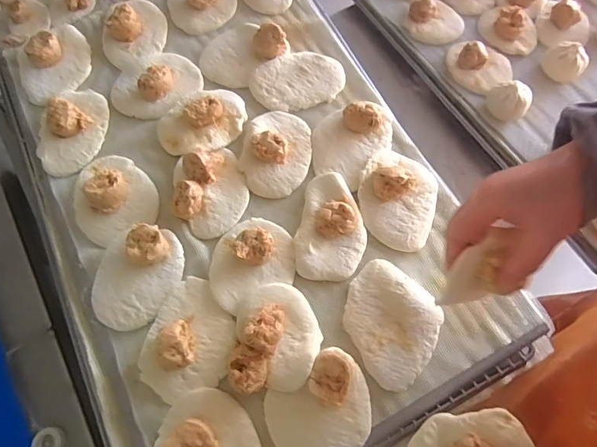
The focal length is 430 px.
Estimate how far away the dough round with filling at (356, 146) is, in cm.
48.4
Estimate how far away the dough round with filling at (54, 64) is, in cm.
52.9
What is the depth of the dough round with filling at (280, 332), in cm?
40.2
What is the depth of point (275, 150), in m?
0.47
